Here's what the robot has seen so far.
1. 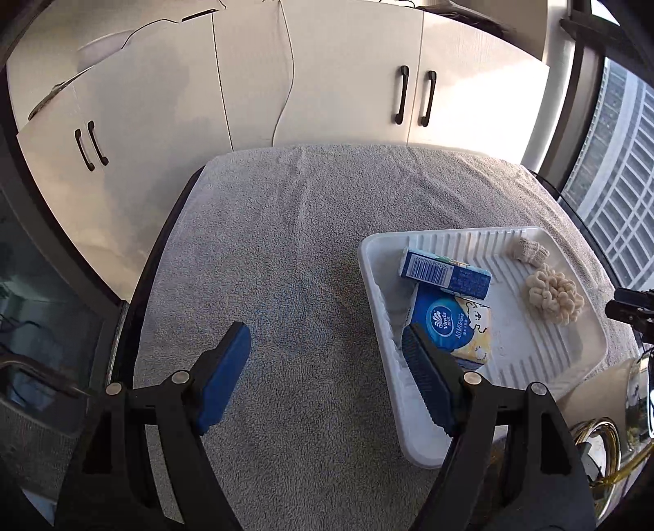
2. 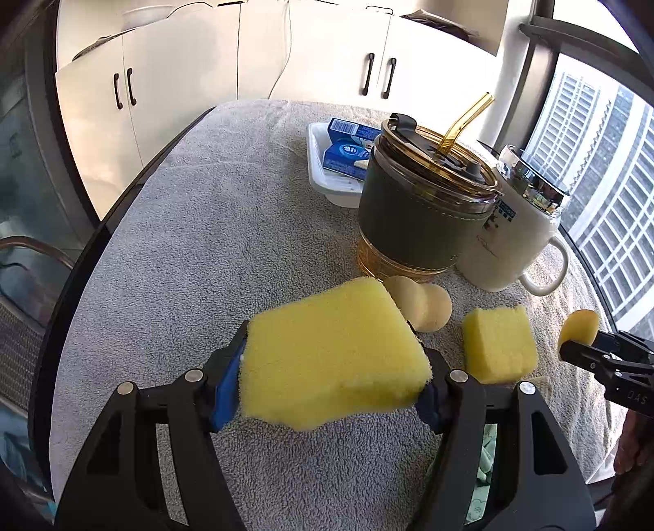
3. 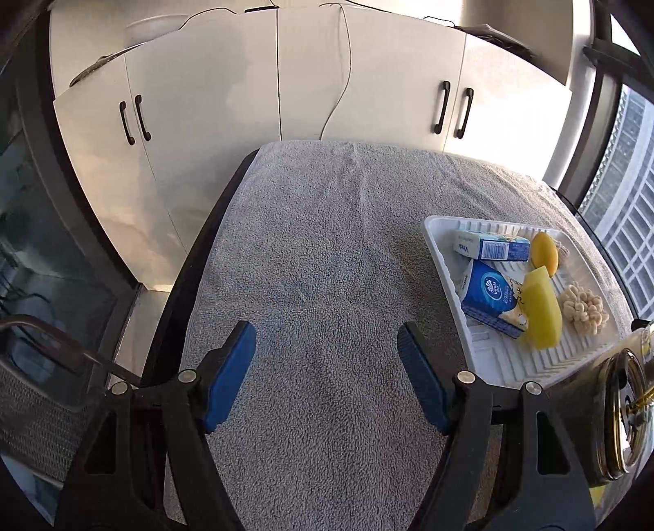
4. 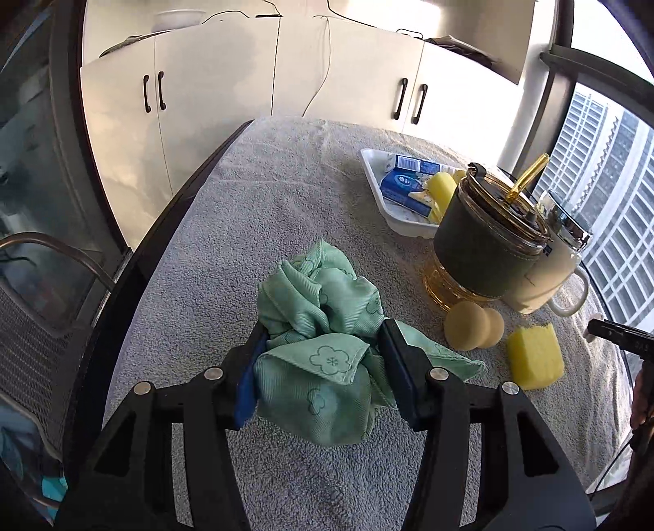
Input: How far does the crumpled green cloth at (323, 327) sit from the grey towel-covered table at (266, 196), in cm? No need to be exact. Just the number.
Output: 23
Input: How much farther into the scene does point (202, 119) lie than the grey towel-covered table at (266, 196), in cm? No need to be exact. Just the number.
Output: 31
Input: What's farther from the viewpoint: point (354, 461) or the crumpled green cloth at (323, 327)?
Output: point (354, 461)
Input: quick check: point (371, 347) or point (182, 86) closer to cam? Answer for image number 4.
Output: point (371, 347)
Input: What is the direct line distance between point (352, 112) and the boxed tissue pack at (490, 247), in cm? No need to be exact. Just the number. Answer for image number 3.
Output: 41
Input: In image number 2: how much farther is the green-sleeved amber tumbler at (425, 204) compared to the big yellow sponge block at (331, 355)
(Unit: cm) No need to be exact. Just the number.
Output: 4
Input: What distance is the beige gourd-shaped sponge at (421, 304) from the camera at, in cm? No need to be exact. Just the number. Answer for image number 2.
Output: 15
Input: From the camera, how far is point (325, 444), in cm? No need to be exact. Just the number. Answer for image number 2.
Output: 12
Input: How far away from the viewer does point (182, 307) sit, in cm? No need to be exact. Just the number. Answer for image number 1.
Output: 21
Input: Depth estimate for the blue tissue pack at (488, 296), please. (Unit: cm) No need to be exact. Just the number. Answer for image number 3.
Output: 18
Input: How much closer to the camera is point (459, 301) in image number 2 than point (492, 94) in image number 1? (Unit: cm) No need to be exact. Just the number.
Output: 19
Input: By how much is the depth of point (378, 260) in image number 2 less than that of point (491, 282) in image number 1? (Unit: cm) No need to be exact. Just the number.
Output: 5
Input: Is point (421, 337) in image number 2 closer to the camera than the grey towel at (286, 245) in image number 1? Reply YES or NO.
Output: YES
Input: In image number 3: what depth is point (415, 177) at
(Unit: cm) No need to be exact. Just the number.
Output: 36
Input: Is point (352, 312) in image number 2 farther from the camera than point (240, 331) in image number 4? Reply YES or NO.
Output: NO
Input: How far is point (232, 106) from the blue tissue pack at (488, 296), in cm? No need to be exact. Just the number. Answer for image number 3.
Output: 56
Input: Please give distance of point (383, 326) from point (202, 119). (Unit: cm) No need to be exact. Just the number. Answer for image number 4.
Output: 78
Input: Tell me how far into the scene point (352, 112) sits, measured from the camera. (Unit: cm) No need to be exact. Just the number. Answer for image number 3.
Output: 46
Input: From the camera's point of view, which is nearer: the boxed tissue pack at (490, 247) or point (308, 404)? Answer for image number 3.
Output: point (308, 404)
